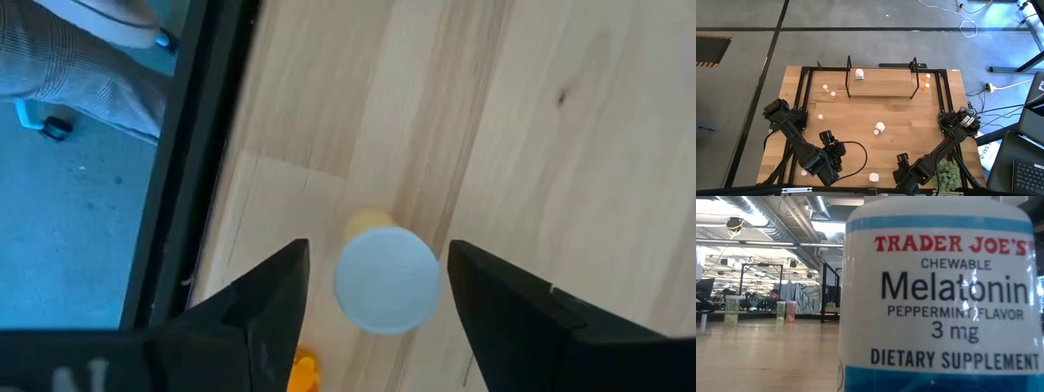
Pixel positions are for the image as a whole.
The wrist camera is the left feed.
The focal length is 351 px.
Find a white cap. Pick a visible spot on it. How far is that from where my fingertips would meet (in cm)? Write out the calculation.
Where the fingertips would meet: pixel (381, 254), depth ≈ 10.9 cm
White cap: pixel (387, 277), depth ≈ 9.0 cm
Forward = object depth − fingertip depth = 9.0 − 10.9 = -1.9 cm
Right of the fingertips ≈ 0.0 cm
Down from the fingertips ≈ 0.3 cm
Distance = √(forward² + right² + down²) = √((-1.9)² + 0.0² + 0.3²) = 1.9 cm
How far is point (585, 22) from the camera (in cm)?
14.1
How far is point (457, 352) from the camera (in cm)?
15.4
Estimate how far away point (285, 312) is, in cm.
7.5
